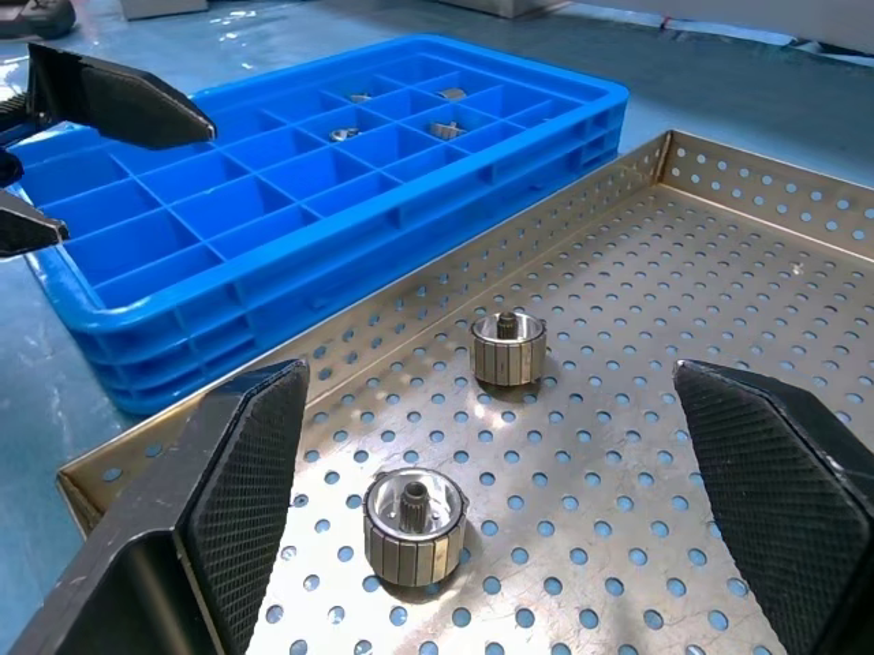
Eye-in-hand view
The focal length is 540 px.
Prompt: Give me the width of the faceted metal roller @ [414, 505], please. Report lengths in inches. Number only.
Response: 1.3

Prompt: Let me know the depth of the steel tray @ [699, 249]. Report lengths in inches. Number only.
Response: 13.0

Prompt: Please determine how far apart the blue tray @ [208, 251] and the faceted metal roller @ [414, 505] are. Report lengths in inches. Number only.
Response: 7.0

